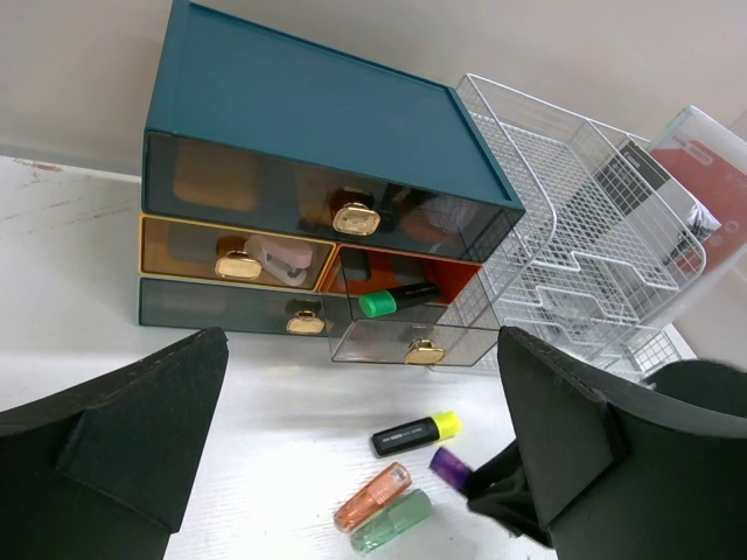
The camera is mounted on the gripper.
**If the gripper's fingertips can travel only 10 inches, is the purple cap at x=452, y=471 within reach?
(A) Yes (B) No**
(B)

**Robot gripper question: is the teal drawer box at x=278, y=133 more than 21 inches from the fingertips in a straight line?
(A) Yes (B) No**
(B)

